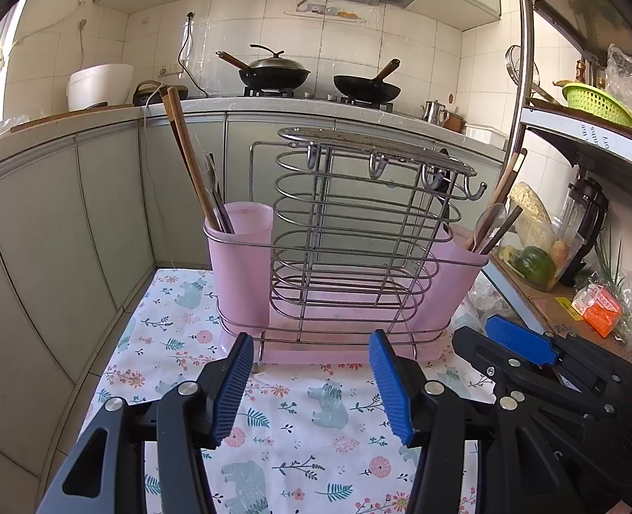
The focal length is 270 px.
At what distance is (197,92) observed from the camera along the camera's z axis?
3.922ft

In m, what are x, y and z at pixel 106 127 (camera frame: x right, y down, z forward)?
(-0.683, -0.438, 0.596)

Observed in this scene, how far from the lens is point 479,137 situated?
93.9 centimetres

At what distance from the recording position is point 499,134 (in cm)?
85.2

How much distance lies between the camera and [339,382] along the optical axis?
27.0cm

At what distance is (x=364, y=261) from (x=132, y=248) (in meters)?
1.002

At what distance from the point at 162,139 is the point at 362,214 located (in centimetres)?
85.5

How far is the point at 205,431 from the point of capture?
0.060 m

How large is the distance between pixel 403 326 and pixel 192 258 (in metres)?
1.074

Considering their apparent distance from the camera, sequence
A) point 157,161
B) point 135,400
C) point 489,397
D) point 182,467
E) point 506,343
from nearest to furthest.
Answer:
point 182,467
point 506,343
point 135,400
point 489,397
point 157,161

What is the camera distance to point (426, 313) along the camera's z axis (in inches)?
10.58

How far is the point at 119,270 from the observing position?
816 millimetres

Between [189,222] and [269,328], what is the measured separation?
0.943 meters

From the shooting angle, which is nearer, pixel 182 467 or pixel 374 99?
pixel 182 467

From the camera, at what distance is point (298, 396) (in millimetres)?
249

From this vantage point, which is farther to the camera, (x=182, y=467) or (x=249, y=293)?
(x=249, y=293)

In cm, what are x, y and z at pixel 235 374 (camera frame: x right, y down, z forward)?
(-3.0, 4.4, 9.1)
